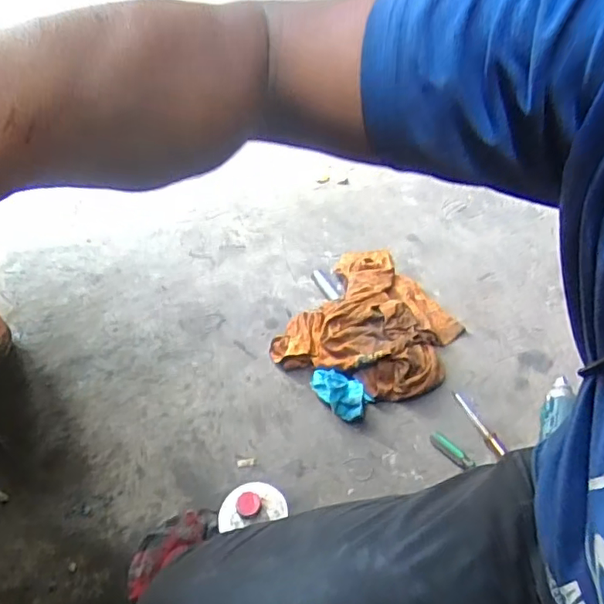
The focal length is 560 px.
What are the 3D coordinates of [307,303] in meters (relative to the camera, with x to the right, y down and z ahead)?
(0.012, 0.002, 1.141)

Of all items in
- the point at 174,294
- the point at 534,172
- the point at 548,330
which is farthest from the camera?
the point at 174,294

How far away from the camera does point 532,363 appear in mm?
1002

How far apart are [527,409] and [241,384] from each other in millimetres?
500

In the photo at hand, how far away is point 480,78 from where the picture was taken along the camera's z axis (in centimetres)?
25.9

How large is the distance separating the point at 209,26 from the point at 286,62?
0.142ft

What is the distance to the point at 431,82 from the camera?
0.874 feet

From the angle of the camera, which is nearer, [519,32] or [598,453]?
[519,32]

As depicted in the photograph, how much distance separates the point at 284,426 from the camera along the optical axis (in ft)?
3.26

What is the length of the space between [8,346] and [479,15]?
1080mm

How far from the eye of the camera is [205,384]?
1041 mm

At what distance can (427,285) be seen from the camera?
45.02 inches

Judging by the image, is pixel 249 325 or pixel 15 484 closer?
pixel 15 484

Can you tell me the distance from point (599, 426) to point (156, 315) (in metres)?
1.00

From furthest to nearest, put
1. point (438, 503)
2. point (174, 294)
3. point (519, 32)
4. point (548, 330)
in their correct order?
point (174, 294) → point (548, 330) → point (438, 503) → point (519, 32)

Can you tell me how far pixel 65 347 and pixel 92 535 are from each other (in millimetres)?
410

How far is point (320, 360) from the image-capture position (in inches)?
39.80

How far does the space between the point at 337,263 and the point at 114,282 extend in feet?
1.68

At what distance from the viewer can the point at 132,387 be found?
105.1cm

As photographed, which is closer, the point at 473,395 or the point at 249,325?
the point at 473,395

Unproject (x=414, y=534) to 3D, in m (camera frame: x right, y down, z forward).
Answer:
(0.090, 0.186, 0.446)

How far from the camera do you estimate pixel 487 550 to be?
0.43m

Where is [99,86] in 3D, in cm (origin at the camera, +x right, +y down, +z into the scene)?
(-8.0, -8.4, 21.9)
